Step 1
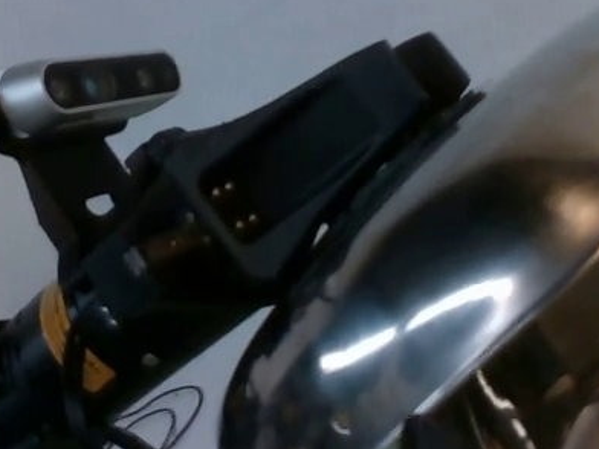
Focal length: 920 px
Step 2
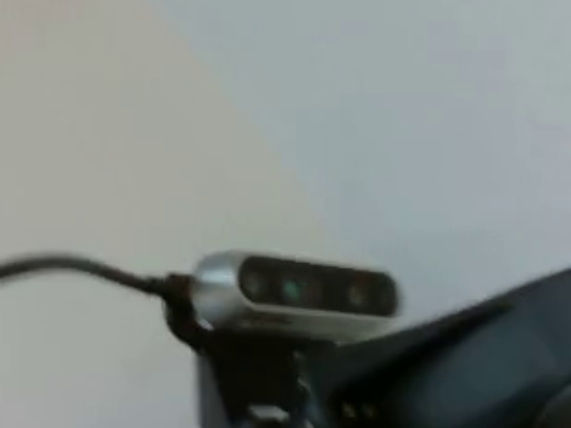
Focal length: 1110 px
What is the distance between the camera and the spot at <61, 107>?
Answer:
That's 102.3 cm.
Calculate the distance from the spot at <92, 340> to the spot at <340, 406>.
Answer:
Straight line: 63.5 cm.
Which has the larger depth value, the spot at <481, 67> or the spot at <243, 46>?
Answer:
The spot at <243, 46> sits farther back.
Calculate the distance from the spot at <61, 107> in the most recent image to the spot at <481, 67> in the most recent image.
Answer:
Looks like 39.1 cm.
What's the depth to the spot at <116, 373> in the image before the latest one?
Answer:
Depth: 29.8 cm.
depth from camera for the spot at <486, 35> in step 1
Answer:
Maybe 71.9 cm.
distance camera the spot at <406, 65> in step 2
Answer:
Maybe 89.1 cm.
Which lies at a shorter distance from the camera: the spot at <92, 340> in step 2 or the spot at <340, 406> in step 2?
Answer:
Closer: the spot at <340, 406> in step 2
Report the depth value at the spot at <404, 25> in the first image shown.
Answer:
That's 76.0 cm.
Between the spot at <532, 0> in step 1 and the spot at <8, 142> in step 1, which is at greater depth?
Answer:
The spot at <532, 0> in step 1 lies farther out.
